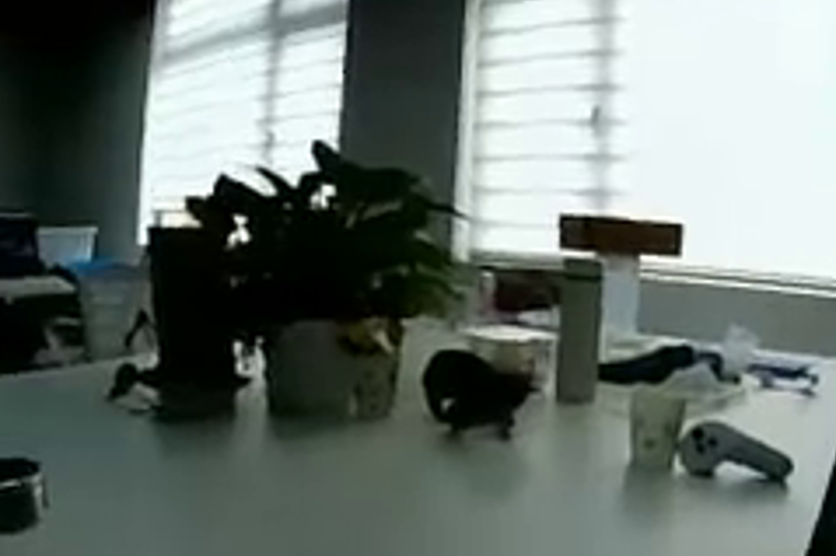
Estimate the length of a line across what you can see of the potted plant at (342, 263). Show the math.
Real size ~ 32.0 cm
Opposite edges: (305, 172), (395, 393)
Size in the image = sqrt((395 - 305)**2 + (393 - 172)**2) = 239 px
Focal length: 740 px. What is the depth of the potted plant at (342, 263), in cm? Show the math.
Distance = focal length * real size / size in the image = 740 * 32.0 / 239 = 99.1 cm
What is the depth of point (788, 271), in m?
2.137
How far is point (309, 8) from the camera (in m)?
3.123
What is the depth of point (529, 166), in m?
2.603
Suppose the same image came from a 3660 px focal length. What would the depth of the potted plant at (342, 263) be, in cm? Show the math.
Distance = focal length * real size / size in the image = 3660 * 32.0 / 239 = 490.0 cm
